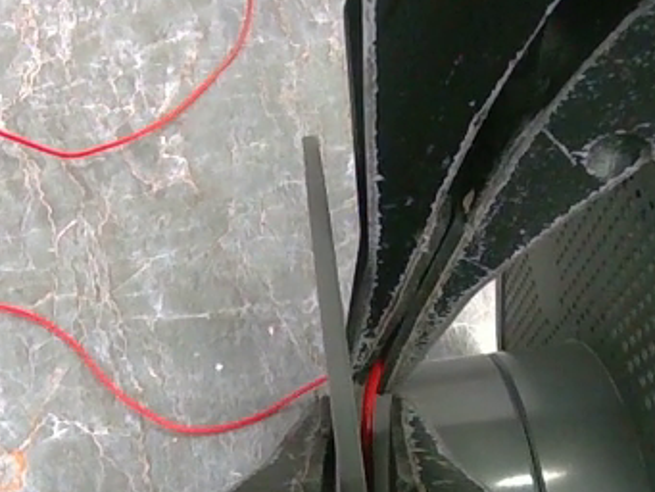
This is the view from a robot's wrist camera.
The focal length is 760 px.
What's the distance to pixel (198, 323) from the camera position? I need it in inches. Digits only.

12.5

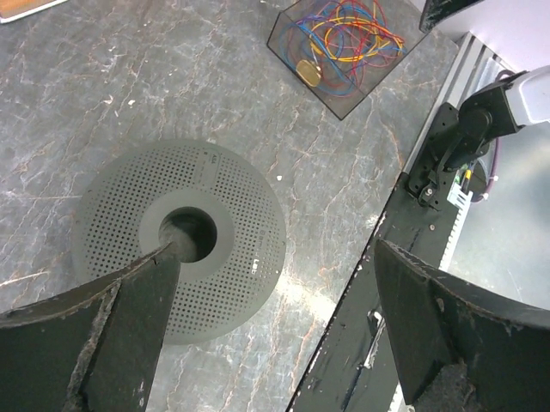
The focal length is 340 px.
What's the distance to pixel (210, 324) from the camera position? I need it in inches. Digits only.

12.1

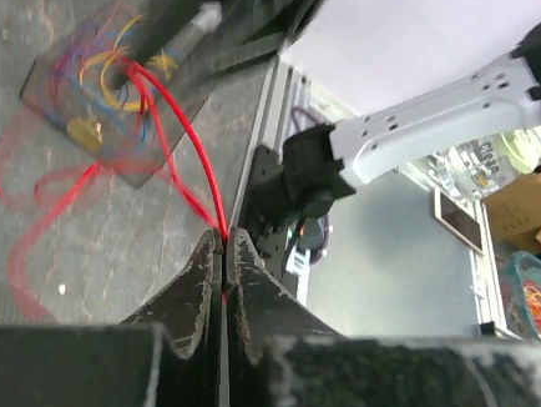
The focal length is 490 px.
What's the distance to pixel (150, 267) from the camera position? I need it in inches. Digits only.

19.8

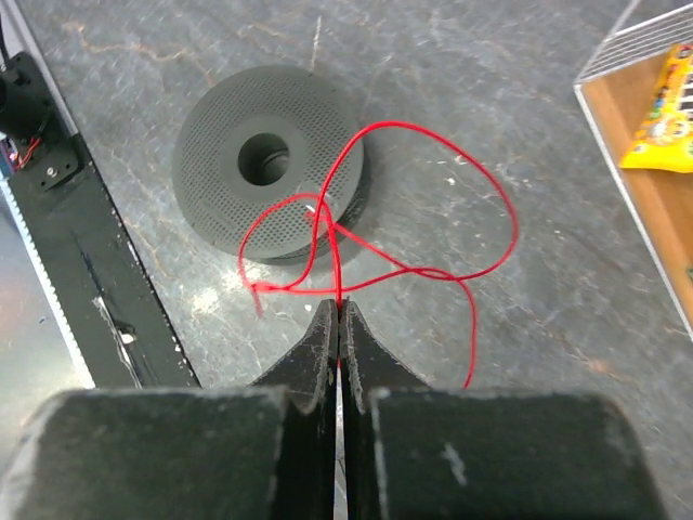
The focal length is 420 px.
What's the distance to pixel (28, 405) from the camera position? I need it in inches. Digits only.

19.9

